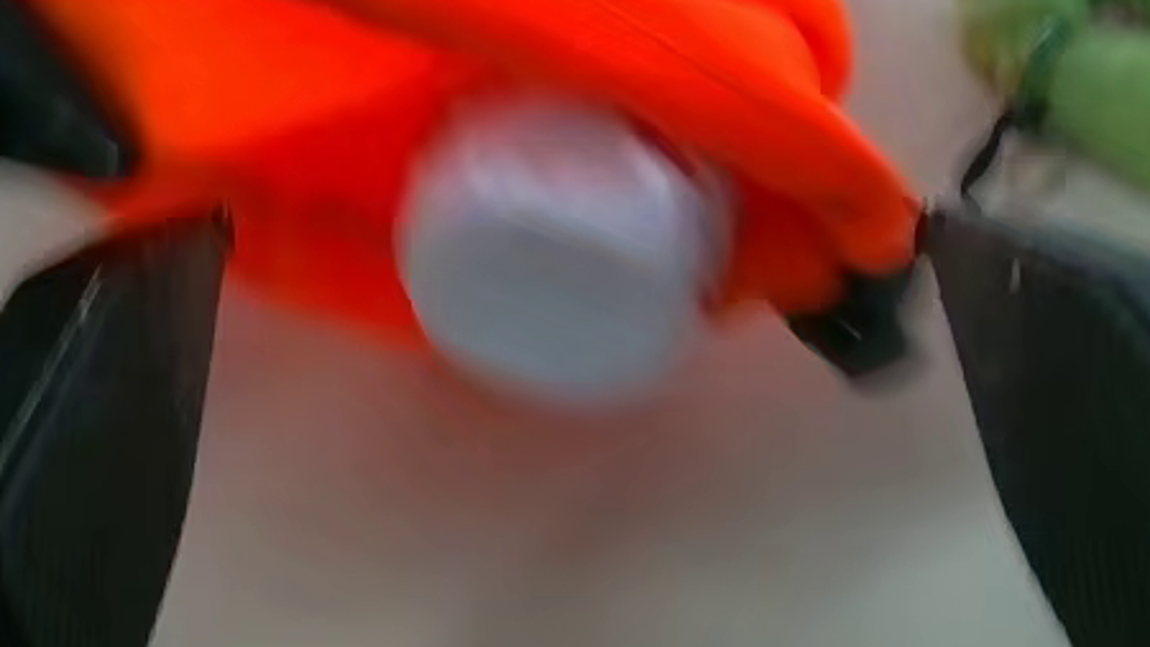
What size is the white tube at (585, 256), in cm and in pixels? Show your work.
Real size ≈ 3.2 cm
Endpoints: (403, 208), (709, 289)
Size in the image = √((709 - 403)² + (289 - 208)²) = 317 px
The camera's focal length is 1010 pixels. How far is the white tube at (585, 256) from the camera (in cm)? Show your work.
Distance = focal length × real size / size in the image = 1010 × 3.2 / 317 = 10.2 cm
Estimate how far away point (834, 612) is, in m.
0.122
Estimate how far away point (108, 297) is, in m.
0.074
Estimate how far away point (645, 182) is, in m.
0.092
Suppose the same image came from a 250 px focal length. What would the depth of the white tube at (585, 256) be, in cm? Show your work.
Distance = focal length × real size / size in the image = 250 × 3.2 / 317 = 2.5 cm
